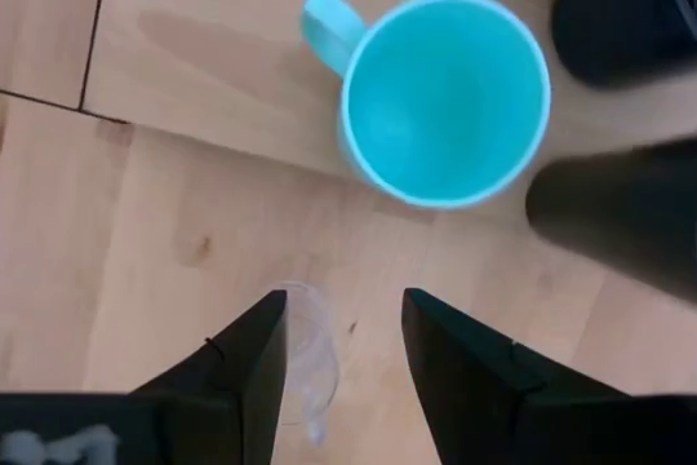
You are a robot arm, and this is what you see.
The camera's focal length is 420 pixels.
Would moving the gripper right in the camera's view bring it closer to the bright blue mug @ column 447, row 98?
yes

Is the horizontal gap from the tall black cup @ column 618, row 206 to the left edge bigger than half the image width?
yes

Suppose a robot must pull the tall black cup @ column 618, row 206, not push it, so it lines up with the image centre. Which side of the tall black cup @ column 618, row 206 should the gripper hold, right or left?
left

